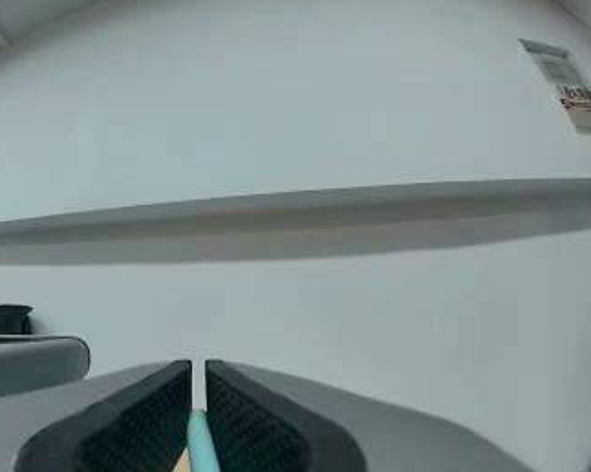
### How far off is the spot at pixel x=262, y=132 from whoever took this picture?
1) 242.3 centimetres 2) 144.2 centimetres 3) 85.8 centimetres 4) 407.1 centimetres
3

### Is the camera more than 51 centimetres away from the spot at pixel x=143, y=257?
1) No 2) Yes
2

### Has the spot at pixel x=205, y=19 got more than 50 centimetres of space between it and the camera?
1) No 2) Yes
2

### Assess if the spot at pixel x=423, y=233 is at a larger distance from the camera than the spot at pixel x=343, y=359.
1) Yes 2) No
1

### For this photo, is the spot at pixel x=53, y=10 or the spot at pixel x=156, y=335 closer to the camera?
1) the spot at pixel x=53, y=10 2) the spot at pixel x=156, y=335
2

